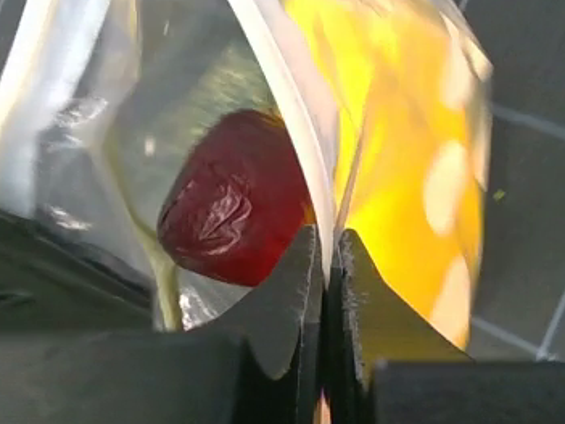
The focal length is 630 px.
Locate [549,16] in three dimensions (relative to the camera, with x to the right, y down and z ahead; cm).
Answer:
(14.2, -10.3, 31.7)

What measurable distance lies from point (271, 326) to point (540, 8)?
29.7 centimetres

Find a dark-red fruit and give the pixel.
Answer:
(232, 202)

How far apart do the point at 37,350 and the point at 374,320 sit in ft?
0.188

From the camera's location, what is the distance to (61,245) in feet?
0.509

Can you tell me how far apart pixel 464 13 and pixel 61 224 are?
256mm

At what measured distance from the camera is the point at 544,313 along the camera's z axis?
31.3cm

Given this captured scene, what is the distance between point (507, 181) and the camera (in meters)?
0.322

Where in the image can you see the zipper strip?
(258, 21)

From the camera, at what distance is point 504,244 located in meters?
0.322

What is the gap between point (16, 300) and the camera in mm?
151

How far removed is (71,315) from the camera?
0.525 ft

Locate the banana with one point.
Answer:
(385, 102)

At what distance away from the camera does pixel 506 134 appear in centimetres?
32.4

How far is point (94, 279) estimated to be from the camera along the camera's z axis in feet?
0.519

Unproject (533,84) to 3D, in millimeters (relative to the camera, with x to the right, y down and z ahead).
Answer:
(133, -67, 319)
